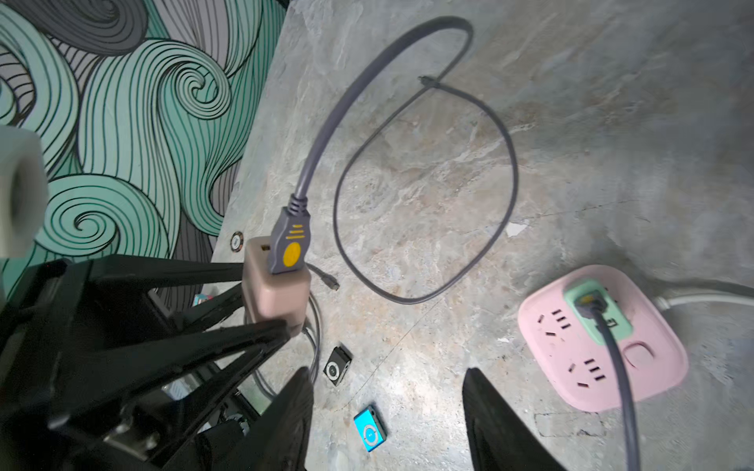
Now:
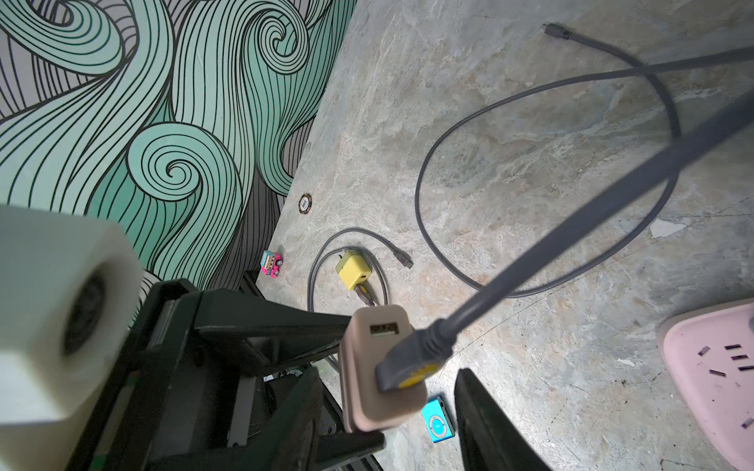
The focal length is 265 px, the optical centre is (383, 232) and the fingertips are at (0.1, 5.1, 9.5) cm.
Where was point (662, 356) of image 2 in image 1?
[520, 329]
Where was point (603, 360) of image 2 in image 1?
[488, 342]
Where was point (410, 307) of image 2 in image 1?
[340, 327]
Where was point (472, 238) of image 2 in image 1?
[385, 255]
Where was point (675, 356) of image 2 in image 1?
[526, 327]
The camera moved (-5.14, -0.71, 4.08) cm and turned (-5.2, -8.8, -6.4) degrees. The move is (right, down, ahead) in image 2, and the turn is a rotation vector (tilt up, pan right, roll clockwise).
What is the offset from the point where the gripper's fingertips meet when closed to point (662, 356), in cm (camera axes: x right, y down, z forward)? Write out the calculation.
Match in image 1: (520, 329)
Lens distortion: small
Without the rotation = (520, 329) rotated by (5.2, 8.8, 6.4) degrees = (559, 328)
Parallax in x = 559 - 662 = -103 px
Pixels from centre = 559 - 383 = 176 px
Depth = (focal length * move right - pixels from centre * move ahead) / parallax = (265 * (-5.14) - 176 * 4.08) / (-103) = (-1362.1 - 718.08) / (-103) = -2080.18 / (-103) = 20.2 cm
Right of the camera ~ 21.3 cm
Down from the camera ~ 8.8 cm
From the fingertips = (right, down, depth) - fingertips = (21.3, 8.8, 20.2) - (0.1, 5.1, 9.5) = (21.2, 3.7, 10.7) cm
If I closed now, would that point be between the fingertips? no
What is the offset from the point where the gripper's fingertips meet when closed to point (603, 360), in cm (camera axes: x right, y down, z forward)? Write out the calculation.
Match in image 1: (488, 342)
Lens distortion: small
Without the rotation = (488, 342) rotated by (5.2, 8.8, 6.4) degrees = (521, 335)
Parallax in x = 521 - 603 = -82 px
Pixels from centre = 521 - 383 = 138 px
Depth = (focal length * move right - pixels from centre * move ahead) / parallax = (265 * (-5.14) - 138 * 4.08) / (-82) = (-1362.1 - 563.04) / (-82) = -1925.14 / (-82) = 23.5 cm
Right of the camera ~ 19.5 cm
Down from the camera ~ 10.5 cm
From the fingertips = (right, down, depth) - fingertips = (19.5, 10.5, 23.5) - (0.1, 5.1, 9.5) = (19.4, 5.4, 14.0) cm
If I closed now, would that point be between the fingertips? no
